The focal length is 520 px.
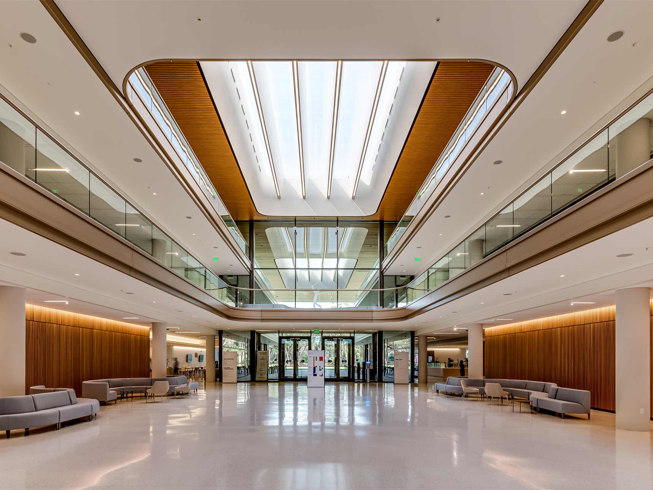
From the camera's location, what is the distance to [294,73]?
12949mm

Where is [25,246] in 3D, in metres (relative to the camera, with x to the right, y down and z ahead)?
(-5.26, 0.02, 8.98)

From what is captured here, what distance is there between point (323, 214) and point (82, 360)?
12.2 meters

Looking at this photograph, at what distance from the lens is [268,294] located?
83.8 feet

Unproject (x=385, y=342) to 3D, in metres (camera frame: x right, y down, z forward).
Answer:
(3.55, 5.81, 31.13)

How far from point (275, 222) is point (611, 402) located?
17786 millimetres

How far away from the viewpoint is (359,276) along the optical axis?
2900 cm

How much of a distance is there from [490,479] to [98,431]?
8463 millimetres

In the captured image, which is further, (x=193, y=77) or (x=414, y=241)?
(x=414, y=241)

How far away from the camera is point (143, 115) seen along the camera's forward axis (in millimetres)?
10573

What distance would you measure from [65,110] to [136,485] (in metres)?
6.48

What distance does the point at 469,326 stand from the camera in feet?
76.1

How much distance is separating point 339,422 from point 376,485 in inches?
233

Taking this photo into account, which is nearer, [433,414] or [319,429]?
[319,429]

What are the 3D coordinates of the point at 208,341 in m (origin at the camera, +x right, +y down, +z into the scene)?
(-6.85, 5.63, 30.08)

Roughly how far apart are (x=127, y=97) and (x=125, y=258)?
420 centimetres

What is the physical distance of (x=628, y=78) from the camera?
857 centimetres

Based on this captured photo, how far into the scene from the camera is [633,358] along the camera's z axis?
12.4 meters

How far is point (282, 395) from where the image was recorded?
2083 cm

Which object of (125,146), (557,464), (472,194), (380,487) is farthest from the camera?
(472,194)

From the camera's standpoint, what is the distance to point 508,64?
300 inches

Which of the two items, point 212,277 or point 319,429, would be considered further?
point 212,277

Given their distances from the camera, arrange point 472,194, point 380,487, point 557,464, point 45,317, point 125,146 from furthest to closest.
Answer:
point 45,317, point 472,194, point 125,146, point 557,464, point 380,487
